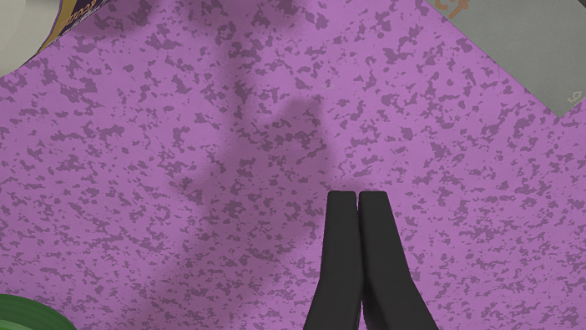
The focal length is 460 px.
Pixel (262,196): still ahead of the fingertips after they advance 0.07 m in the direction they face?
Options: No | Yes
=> Yes
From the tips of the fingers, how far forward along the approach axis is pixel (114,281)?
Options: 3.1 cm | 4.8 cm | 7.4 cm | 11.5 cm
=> 11.5 cm
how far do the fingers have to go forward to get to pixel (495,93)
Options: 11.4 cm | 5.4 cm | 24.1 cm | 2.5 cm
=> 11.4 cm
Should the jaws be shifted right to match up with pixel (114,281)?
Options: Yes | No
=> No
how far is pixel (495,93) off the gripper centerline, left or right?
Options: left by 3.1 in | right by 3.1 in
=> right by 3.1 in
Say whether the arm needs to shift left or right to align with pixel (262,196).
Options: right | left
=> left
